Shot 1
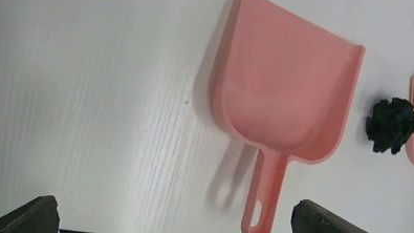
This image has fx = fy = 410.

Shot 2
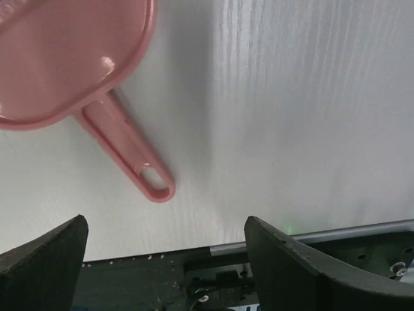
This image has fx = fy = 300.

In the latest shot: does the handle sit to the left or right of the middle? left
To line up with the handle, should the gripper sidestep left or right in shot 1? right
